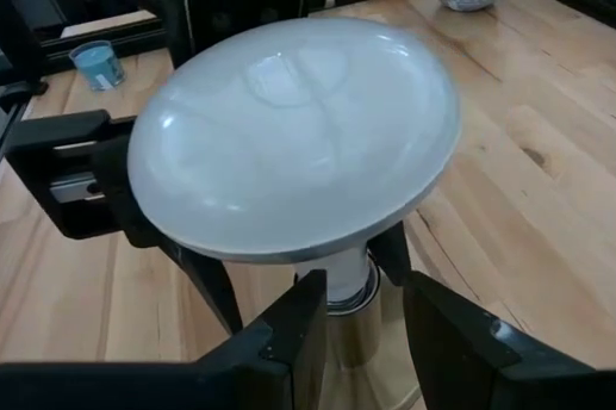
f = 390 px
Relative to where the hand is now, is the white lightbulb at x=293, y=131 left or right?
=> left
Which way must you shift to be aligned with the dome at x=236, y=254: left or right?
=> left
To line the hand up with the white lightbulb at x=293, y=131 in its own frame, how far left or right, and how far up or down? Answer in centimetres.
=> left by 2.1, up by 4.1
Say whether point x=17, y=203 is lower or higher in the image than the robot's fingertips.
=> higher
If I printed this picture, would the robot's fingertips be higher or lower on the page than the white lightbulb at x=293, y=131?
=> lower
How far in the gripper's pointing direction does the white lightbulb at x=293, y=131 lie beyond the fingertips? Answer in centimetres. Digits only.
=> 1.2
